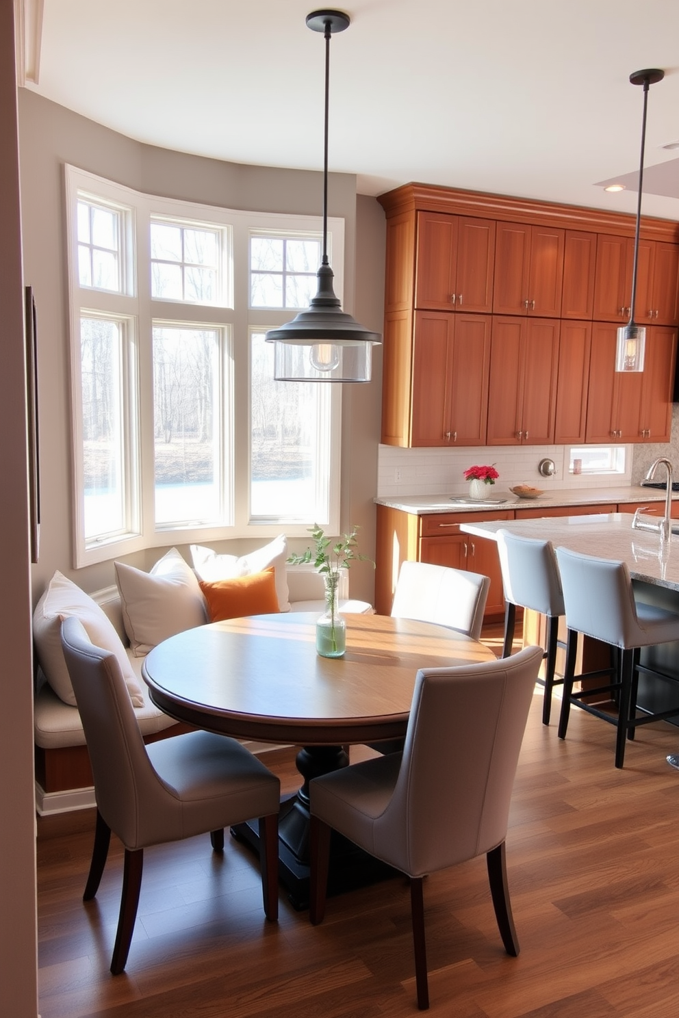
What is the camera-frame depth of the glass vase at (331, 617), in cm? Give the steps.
Opposite edges: (330, 572), (330, 658)
True size across the line of sight ≈ 30.2 cm
Size in pixels = 658 - 572 = 86 px
Focal length ≈ 820 px
Depth = focal length * true size / size in pixels = 820 * 30.2 / 86 = 288.0 cm
